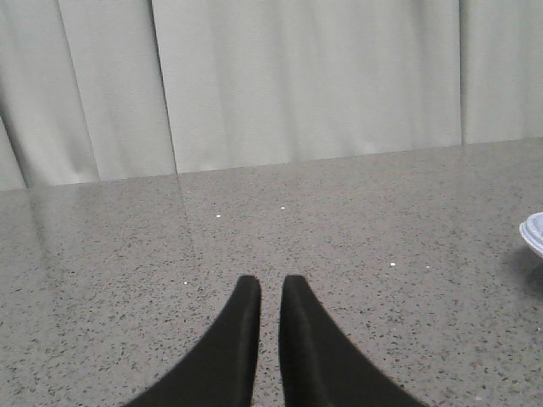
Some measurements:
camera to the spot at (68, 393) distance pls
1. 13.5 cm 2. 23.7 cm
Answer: 2
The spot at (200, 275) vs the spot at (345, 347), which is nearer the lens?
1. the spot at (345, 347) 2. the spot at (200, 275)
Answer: 1
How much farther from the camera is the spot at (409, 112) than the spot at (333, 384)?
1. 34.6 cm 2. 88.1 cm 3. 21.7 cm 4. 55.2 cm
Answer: 4
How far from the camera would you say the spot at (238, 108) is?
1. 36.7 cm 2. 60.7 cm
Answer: 2
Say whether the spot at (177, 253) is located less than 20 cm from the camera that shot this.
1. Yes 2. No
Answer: 2
